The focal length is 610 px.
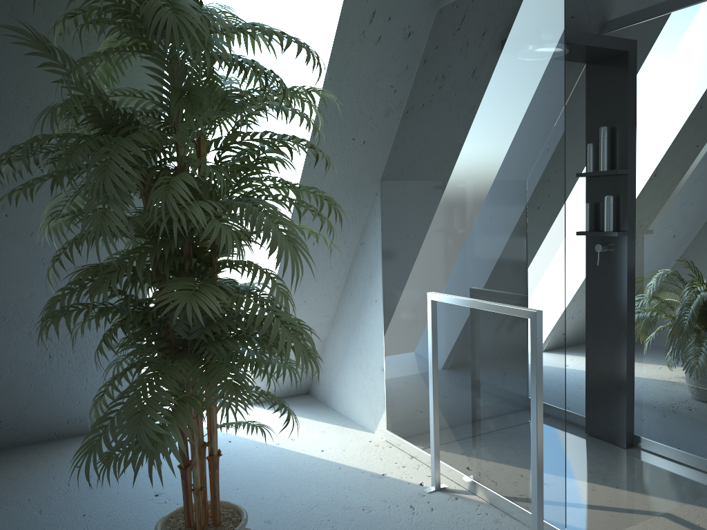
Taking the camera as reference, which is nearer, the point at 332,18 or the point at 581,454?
the point at 332,18

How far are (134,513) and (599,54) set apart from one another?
2.93 m

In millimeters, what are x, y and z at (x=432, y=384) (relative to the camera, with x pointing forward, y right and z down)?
(2600, 336, 509)

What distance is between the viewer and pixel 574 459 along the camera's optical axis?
9.65 ft

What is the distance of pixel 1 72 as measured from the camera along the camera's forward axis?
6.86 ft

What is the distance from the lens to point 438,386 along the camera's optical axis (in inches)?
110

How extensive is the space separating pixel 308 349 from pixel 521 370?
991 millimetres

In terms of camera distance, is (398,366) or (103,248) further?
(398,366)

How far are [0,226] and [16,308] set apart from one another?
1.52ft

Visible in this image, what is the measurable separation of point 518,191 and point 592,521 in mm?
1295

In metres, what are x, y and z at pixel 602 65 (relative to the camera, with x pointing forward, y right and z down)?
(3.01, 1.22, -0.98)

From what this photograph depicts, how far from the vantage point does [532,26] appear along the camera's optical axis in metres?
2.14

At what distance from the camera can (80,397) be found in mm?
3279

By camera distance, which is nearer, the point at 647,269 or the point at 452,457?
the point at 452,457

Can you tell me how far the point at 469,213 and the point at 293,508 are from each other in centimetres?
141

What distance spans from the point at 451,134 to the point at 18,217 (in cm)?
180

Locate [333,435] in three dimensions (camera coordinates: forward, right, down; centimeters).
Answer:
(333, -11, 93)

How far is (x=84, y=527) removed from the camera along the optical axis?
7.95ft

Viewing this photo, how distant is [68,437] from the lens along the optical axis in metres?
3.44

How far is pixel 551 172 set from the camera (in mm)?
2104

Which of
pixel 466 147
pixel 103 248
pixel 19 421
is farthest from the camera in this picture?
pixel 19 421

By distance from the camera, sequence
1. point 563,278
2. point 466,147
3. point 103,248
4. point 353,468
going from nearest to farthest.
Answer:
point 563,278, point 466,147, point 103,248, point 353,468

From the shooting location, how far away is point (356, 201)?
3.16 meters
